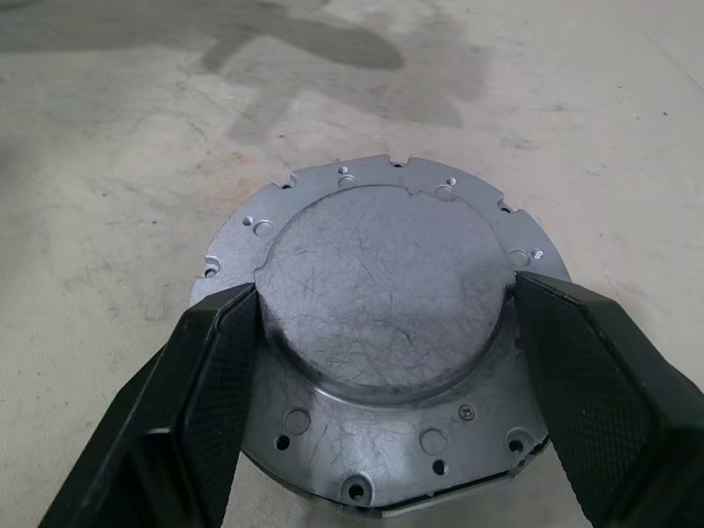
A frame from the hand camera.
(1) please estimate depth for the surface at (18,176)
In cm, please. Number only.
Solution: 16.6
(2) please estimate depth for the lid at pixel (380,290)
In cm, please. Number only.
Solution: 9.6
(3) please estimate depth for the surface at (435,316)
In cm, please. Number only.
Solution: 9.3
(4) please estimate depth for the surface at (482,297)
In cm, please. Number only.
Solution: 9.6
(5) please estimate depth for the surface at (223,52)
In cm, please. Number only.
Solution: 21.4
